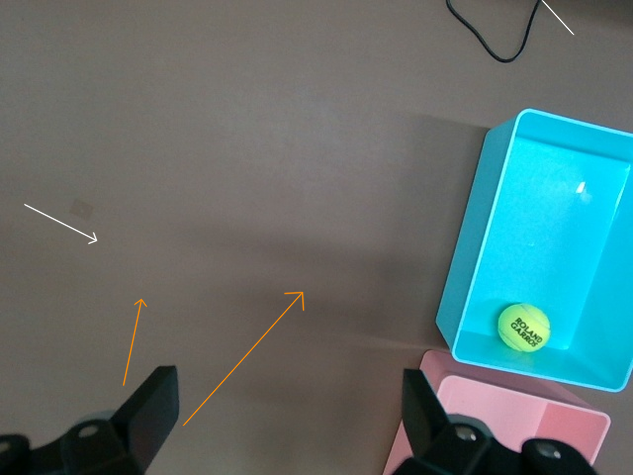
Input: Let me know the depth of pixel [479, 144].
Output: 0.552 m
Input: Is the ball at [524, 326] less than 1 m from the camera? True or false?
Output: True
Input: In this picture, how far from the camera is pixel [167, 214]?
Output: 0.555 m
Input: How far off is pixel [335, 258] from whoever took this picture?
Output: 0.570 m
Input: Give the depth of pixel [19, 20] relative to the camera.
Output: 0.515 m
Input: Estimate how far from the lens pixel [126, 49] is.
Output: 0.523 m
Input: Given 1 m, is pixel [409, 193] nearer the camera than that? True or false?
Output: True
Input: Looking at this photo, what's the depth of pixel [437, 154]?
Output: 0.552 m
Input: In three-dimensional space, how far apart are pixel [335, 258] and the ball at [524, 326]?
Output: 0.285 m
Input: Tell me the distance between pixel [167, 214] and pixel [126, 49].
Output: 0.232 m
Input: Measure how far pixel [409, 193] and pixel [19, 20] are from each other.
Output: 0.586 m
